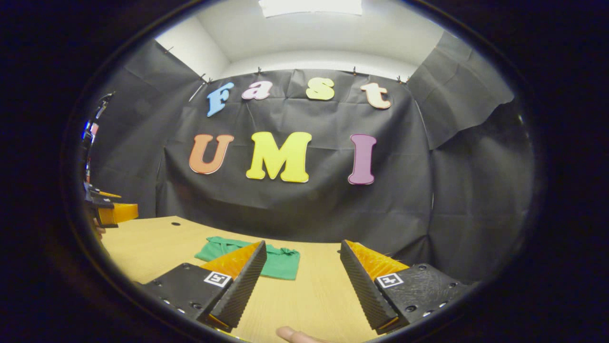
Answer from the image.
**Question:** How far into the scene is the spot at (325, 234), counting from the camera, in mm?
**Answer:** 783 millimetres

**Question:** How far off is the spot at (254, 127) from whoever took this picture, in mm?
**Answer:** 871 millimetres

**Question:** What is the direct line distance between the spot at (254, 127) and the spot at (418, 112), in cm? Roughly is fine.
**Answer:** 115 centimetres

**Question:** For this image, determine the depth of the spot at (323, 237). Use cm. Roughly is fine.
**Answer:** 78 centimetres

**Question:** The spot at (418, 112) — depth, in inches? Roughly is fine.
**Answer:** 31 inches

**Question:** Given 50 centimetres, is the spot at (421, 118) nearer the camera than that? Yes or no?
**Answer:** no

